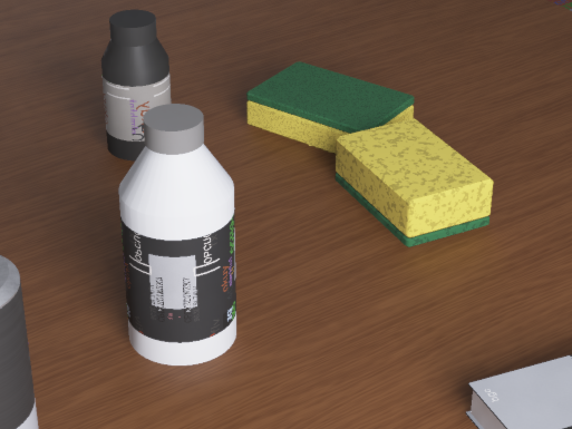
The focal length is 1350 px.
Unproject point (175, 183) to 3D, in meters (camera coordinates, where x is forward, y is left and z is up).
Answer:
(0.666, 0.054, 0.015)

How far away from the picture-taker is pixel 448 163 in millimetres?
835

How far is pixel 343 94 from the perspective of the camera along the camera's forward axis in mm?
932

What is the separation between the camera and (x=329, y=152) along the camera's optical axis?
36.00 inches

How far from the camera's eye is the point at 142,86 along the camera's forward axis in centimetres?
87.5

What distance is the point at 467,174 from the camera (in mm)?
824

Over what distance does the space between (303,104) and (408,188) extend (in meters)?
0.140

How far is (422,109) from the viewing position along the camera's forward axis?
38.14 inches

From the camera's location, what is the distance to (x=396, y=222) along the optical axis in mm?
817

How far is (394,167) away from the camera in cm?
83.0

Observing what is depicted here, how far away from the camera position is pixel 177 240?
0.673m

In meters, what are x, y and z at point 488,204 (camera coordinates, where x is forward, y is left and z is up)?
(0.826, -0.124, 0.006)

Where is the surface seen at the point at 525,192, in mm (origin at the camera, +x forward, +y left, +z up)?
(870, -154, 14)
